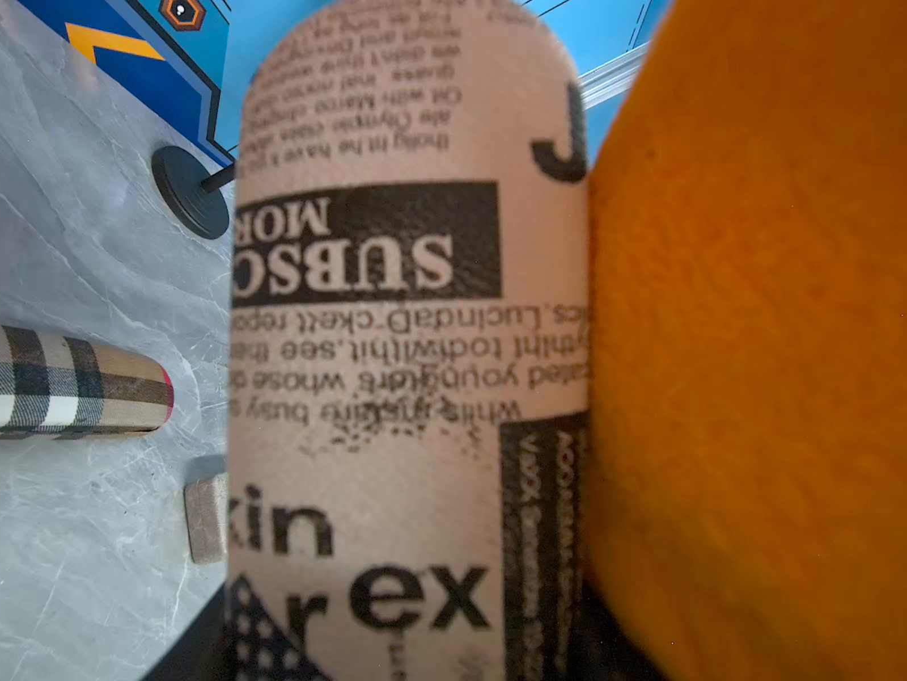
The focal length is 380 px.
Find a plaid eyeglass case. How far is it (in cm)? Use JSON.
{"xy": [22, 381], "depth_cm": 21.6}
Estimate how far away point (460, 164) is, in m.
0.059
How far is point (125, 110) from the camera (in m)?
0.443
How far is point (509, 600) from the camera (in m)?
0.060
